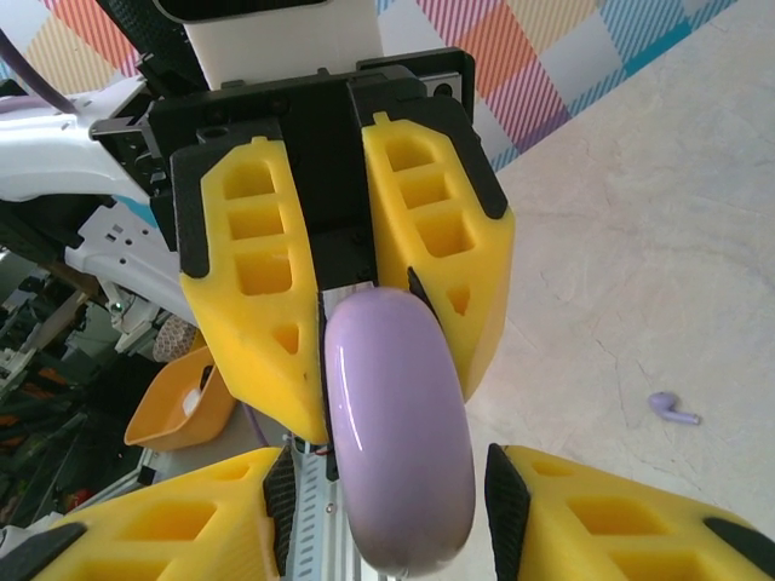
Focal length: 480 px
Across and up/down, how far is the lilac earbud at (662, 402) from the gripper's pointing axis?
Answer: It's 19.6 centimeters right and 14.4 centimeters down.
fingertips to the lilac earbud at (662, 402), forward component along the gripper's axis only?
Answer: Estimated 19.8 centimeters.
